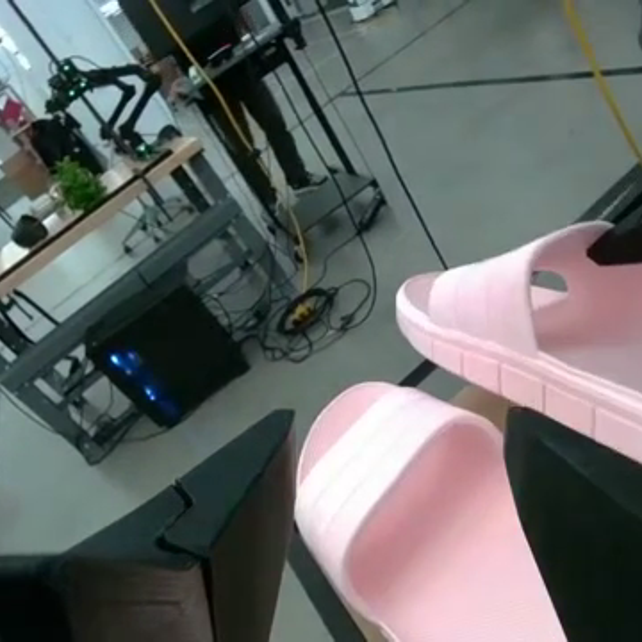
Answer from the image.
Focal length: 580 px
Right now, the flat pink slide at (391, 509) is 0.14 m from the gripper tips.
